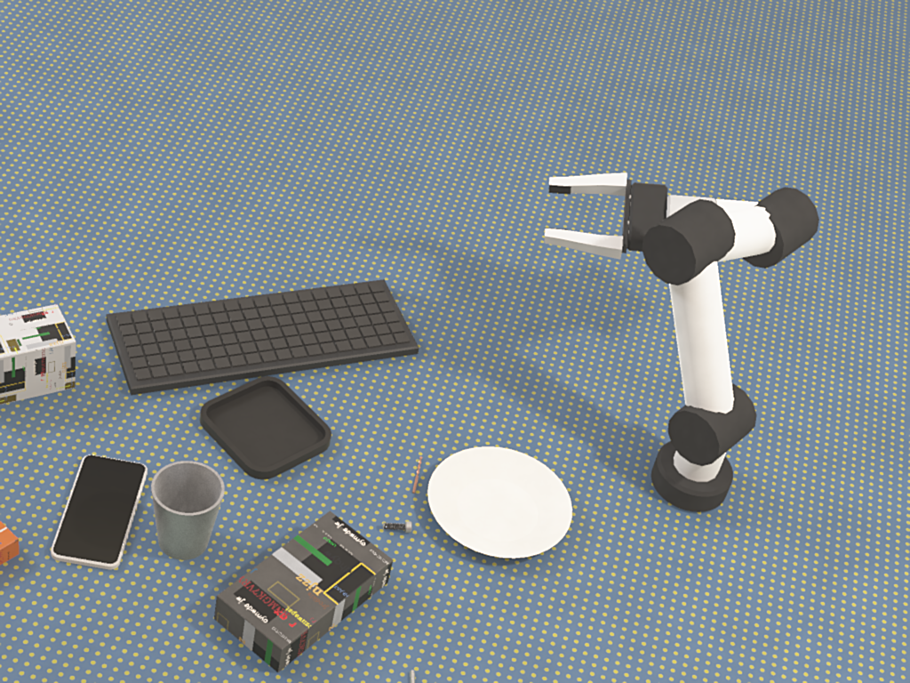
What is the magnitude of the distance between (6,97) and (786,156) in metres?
1.15

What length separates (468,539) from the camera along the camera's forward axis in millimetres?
1814

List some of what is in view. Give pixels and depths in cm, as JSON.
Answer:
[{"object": "tray", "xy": [265, 427], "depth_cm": 190.1}, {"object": "bolt", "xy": [399, 526], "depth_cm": 181.8}]

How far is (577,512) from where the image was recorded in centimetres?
189.0

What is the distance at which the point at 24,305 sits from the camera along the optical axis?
198.5cm

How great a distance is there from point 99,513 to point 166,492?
3.22 inches

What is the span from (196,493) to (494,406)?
411mm

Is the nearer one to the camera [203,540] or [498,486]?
[203,540]

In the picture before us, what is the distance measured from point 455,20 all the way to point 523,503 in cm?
102.3

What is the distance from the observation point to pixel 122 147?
2.24 meters

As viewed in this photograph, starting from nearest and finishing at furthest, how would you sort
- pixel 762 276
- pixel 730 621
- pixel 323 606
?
pixel 323 606 → pixel 730 621 → pixel 762 276

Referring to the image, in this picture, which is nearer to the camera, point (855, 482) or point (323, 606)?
point (323, 606)

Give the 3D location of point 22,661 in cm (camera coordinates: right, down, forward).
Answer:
(-42.5, 31.4, 161.9)

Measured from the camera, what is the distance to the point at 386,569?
1741 millimetres

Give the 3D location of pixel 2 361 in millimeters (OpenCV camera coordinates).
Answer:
(-500, 22, 1817)

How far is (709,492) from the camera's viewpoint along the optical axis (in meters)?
1.90

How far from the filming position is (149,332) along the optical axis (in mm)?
1965

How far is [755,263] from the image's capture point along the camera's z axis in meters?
1.89
